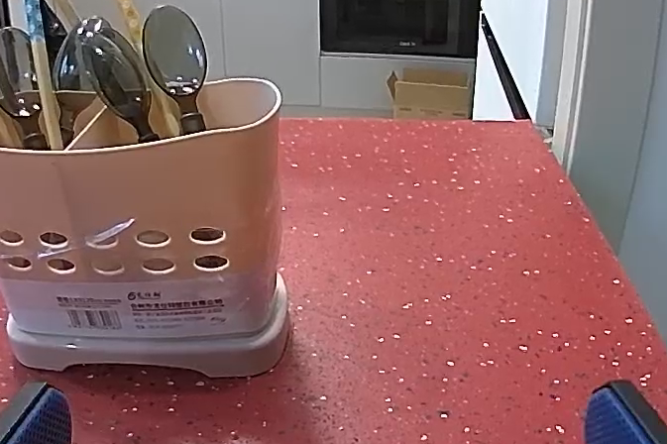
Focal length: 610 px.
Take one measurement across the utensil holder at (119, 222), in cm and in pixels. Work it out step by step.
Actual size ≈ 12.3 cm
Opposite edges: (113, 115), (122, 362)
Apparent size = sqrt((122 - 113)^2 + (362 - 115)^2) = 247 px
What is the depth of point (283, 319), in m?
0.309
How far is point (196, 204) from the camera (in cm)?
25.3
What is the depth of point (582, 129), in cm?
50.3
